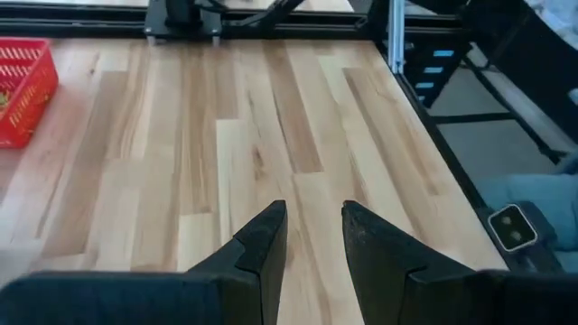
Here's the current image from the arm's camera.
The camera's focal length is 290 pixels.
Question: What's the approach distance from the fingertips to the red basket at 29,77 in mm?
Answer: I'd say 264 millimeters.

Question: Say whether the red basket at 29,77 is left of the gripper. Reply YES or NO.
Answer: YES

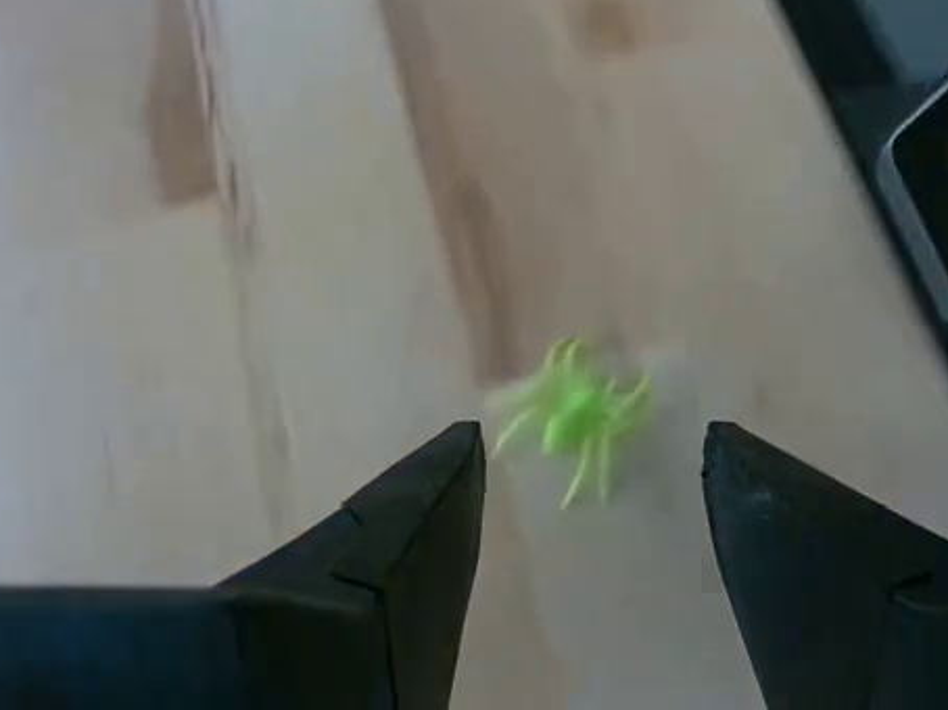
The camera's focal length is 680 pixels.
Question: What's the approach distance from the fingertips to the green spider at 573,397 in mm?
Answer: I'd say 30 millimeters.

